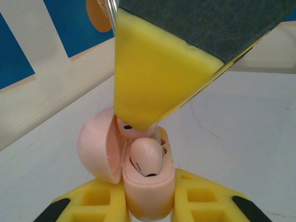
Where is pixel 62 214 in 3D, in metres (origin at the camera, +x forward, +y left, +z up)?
(0.054, 0.026, -0.031)

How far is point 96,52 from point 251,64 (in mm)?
566

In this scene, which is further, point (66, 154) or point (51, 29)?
point (51, 29)

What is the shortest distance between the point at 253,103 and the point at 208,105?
10.2cm

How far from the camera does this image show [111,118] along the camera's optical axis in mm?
73

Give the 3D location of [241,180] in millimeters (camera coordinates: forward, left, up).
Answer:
(277, -144, -108)

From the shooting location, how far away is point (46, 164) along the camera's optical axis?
1.287ft

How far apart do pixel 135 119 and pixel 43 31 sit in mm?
617

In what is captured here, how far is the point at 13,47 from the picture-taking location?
0.485 metres

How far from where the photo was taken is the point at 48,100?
0.580 meters

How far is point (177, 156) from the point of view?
34.0 centimetres

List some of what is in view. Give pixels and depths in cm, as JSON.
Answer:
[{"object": "pale pink charging case", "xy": [148, 201], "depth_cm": 6.3}]

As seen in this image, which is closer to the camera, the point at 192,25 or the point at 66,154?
the point at 192,25

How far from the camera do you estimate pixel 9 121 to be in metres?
0.499

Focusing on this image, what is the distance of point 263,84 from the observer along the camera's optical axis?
1.593ft

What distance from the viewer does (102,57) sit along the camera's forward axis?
74.4 centimetres

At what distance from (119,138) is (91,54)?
2.271 feet
